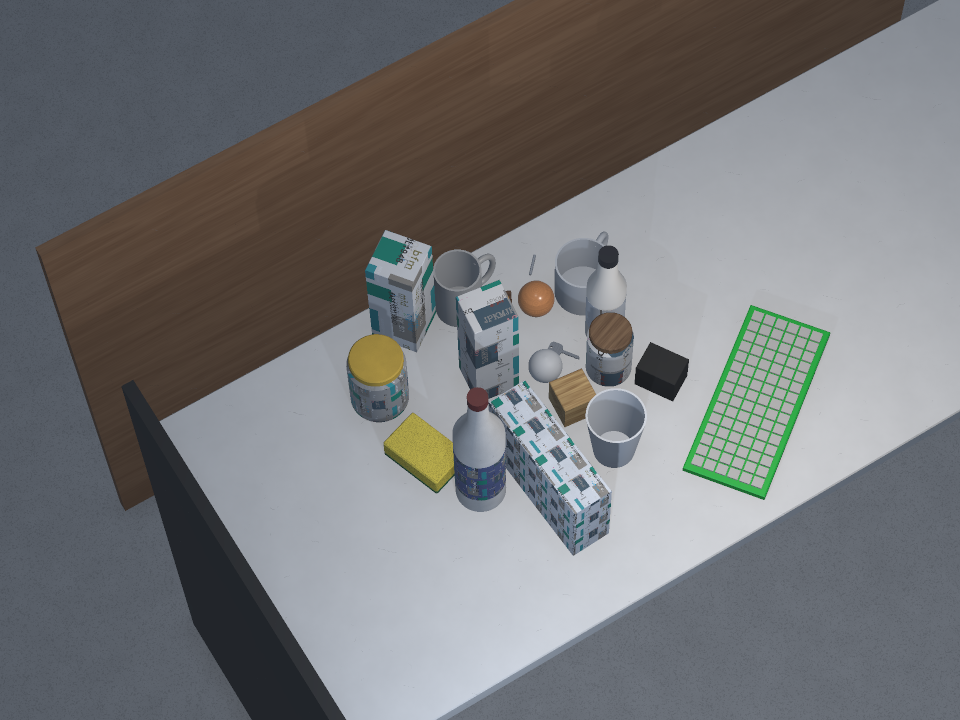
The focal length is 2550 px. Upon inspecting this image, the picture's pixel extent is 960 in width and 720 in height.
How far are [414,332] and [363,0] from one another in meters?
1.510

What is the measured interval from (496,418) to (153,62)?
1785mm

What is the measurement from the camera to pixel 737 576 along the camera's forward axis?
4.596 meters

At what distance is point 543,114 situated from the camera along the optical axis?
14.355 feet

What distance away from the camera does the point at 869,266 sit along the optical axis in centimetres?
398.7

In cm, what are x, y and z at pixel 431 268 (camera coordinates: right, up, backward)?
(-7.3, 13.7, -382.7)

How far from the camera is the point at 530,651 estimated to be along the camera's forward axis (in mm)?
3694

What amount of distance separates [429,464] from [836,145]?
86.9cm

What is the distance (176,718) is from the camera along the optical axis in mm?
4486

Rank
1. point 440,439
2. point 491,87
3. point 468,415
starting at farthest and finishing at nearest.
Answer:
1. point 491,87
2. point 440,439
3. point 468,415

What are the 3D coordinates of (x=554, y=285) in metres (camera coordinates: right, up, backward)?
(0.115, 0.115, -3.955)

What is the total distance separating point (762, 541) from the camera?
182.18 inches

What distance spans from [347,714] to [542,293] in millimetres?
720

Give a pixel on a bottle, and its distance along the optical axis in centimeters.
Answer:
[605, 287], 378.5 centimeters

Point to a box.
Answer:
[661, 371]

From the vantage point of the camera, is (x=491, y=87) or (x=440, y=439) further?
(x=491, y=87)

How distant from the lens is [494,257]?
12.852 ft

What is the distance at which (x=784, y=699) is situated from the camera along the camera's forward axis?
14.713 ft
